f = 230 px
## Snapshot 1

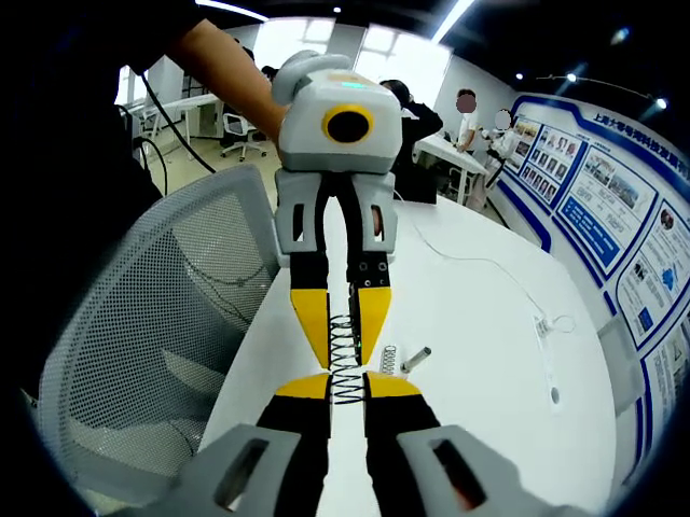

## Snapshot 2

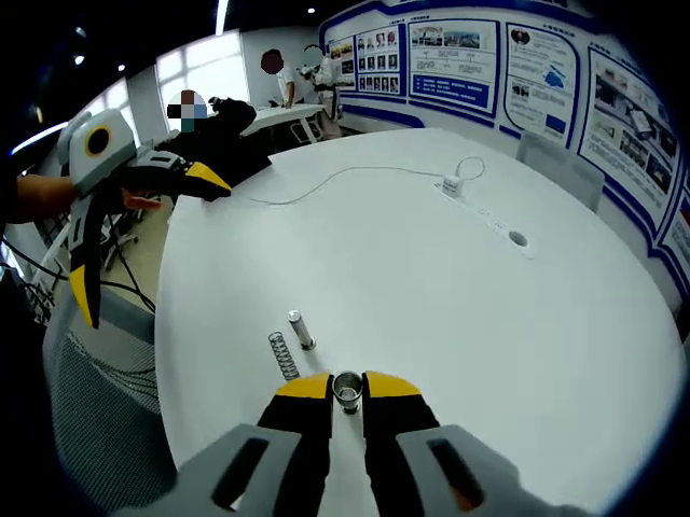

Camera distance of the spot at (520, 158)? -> 0.666 m
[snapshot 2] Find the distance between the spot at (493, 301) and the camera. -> 0.246 m
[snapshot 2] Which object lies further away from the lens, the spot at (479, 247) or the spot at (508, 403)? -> the spot at (479, 247)
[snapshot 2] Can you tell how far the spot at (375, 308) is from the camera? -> 0.255 m
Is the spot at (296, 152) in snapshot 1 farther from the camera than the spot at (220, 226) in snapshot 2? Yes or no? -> no
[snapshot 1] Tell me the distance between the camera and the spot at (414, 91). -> 3.174 m
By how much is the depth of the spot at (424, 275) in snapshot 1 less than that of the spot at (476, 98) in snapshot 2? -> 1.023 m
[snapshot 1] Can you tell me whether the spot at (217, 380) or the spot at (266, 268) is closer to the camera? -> the spot at (217, 380)
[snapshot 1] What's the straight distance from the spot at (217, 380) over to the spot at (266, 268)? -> 0.194 m
